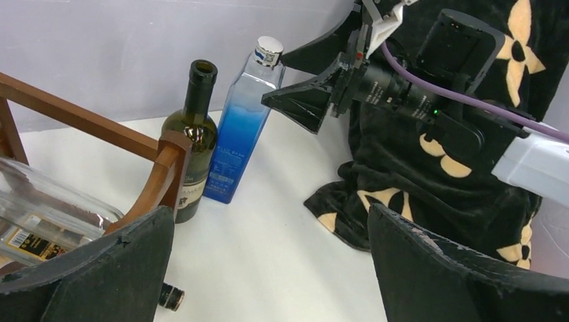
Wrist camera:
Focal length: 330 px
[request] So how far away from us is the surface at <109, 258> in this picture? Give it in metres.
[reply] It's roughly 0.088 metres from the lens.
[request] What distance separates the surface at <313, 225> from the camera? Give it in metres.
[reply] That's 0.647 metres.
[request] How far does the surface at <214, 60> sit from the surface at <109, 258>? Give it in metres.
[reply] Around 0.624 metres, point to point.
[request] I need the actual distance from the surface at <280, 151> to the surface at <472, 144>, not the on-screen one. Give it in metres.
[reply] Around 0.442 metres, point to point.
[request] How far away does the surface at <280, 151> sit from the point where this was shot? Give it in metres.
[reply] Roughly 0.741 metres.
